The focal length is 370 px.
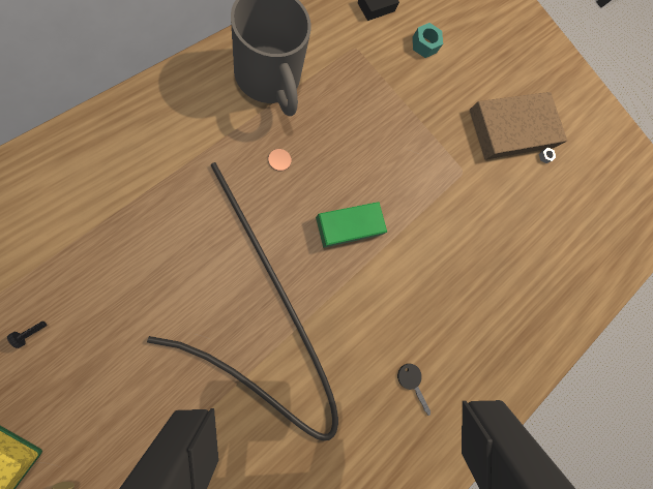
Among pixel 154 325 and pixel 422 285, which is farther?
pixel 422 285

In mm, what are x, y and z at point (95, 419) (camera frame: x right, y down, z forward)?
(-202, 153, 324)

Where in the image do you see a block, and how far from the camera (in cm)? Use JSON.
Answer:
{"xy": [351, 224], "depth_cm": 38.4}

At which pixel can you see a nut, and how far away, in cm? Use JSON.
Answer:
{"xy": [431, 36], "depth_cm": 46.6}

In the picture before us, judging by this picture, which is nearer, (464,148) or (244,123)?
(244,123)

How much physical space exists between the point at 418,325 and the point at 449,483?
0.529 feet

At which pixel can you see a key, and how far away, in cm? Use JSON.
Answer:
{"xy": [412, 381], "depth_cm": 38.6}

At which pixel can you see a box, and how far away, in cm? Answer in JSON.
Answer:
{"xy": [517, 125], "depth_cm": 45.2}

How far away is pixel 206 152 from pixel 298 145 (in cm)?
9.8

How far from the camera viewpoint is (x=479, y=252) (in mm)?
433

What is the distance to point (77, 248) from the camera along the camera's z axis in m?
0.345

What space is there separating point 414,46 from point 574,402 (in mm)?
1171

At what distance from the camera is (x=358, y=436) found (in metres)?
0.369

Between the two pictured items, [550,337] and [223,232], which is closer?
[223,232]

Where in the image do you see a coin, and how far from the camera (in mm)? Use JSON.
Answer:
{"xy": [279, 159], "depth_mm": 399}

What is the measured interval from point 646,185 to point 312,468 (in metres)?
0.558

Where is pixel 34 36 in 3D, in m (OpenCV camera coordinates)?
(-0.423, -0.302, 0.538)

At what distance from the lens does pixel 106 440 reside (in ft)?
1.060

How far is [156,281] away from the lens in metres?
0.354

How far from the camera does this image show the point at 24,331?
12.80 inches

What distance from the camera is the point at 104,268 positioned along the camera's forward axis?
34.7 cm

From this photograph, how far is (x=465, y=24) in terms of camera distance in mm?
489

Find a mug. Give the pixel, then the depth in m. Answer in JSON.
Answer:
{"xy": [270, 35], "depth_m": 0.405}
